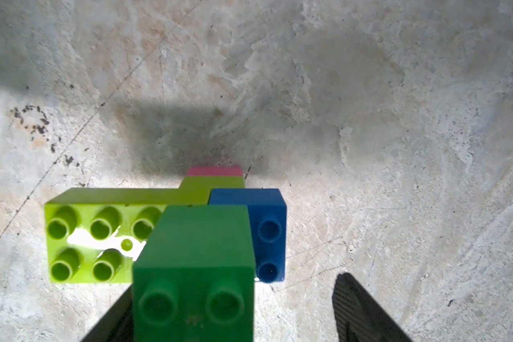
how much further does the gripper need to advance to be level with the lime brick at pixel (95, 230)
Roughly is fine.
~18 mm

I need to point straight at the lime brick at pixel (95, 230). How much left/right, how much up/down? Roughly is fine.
left 58 mm and up 8 mm

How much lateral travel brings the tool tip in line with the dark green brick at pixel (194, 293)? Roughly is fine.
left 11 mm

